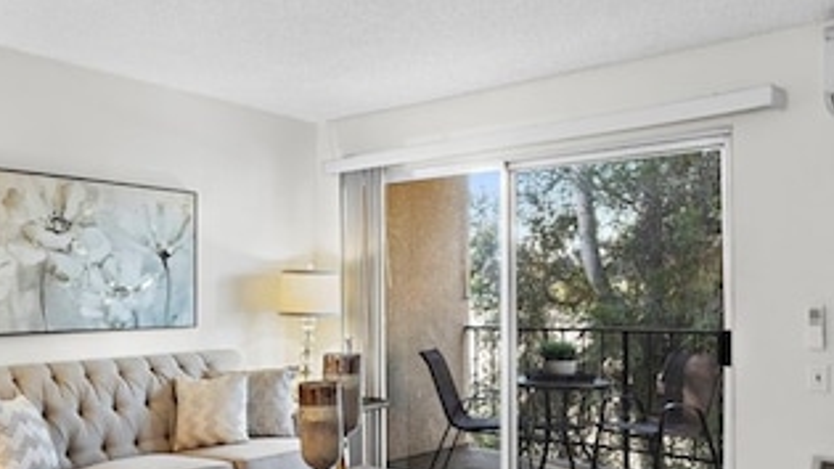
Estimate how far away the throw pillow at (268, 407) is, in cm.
421.1
